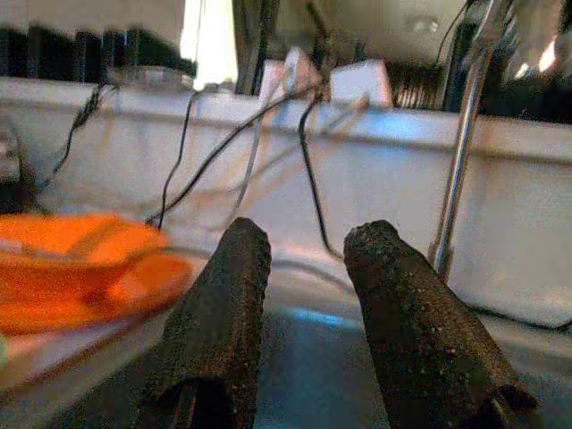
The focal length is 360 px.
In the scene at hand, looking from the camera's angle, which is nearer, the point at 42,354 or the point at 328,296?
the point at 42,354

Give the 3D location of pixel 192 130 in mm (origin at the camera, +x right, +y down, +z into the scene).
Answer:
(-128, -114, 516)

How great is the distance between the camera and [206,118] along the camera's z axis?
497 millimetres

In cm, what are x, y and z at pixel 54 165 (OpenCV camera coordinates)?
(-39.0, -7.5, 61.6)

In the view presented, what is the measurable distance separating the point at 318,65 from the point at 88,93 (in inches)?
14.13

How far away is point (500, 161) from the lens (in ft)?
1.325

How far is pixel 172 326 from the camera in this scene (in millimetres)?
66

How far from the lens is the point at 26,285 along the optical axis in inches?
11.57

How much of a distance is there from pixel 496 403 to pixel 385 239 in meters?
0.043

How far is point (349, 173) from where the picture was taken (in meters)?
0.450

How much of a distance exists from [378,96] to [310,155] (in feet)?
0.365

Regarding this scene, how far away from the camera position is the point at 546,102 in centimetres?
41.1

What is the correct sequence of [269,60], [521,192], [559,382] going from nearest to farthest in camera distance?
[559,382] → [521,192] → [269,60]

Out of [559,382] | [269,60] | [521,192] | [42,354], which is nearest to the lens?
[42,354]

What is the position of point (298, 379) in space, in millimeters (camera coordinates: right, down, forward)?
(17, 187, 396)

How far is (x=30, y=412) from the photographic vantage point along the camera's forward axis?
0.213 m

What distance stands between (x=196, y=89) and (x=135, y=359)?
0.356 m

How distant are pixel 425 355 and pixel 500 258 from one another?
1.385ft

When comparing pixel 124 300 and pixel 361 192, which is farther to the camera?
pixel 361 192

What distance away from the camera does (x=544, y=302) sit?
407 millimetres

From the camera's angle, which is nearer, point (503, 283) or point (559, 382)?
point (559, 382)

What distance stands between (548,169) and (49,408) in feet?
1.614

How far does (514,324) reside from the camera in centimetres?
40.8
